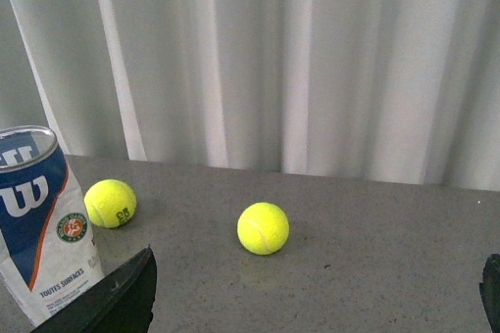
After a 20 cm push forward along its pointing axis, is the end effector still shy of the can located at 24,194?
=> no
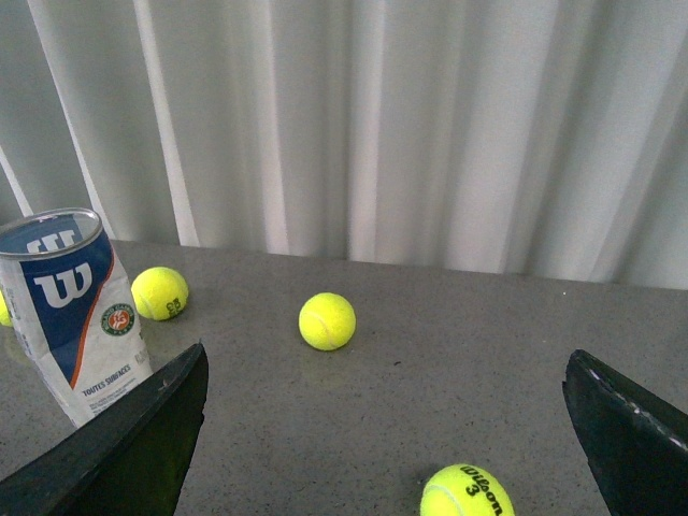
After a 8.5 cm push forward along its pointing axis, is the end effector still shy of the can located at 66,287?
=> yes
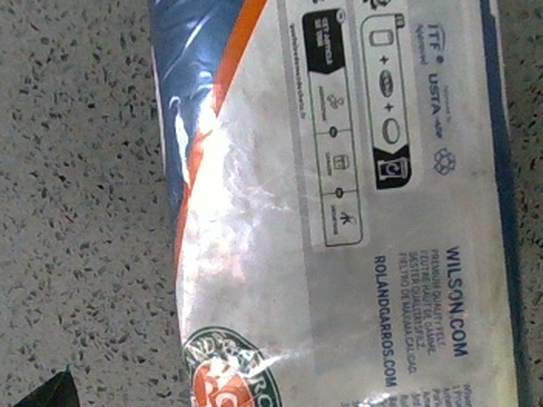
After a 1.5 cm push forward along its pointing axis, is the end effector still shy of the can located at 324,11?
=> yes
